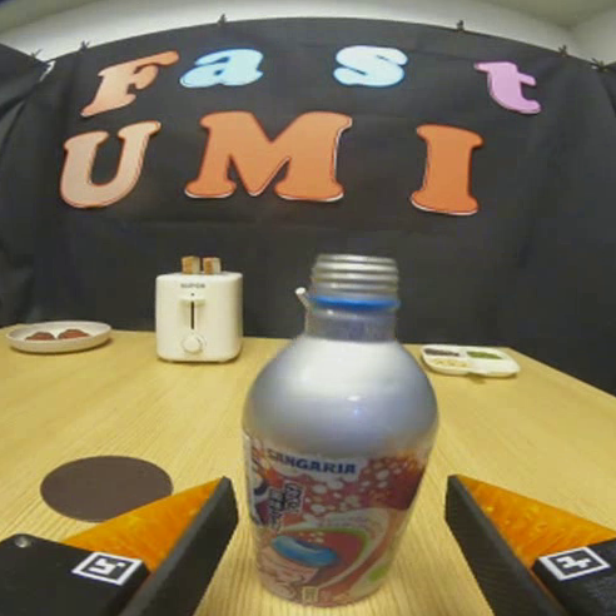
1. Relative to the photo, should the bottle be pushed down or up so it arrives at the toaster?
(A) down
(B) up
B
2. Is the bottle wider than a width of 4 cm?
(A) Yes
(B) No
A
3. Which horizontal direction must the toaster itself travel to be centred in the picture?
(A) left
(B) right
B
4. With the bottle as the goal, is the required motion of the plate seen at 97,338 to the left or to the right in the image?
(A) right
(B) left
A
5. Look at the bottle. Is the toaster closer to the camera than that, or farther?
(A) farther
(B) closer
A
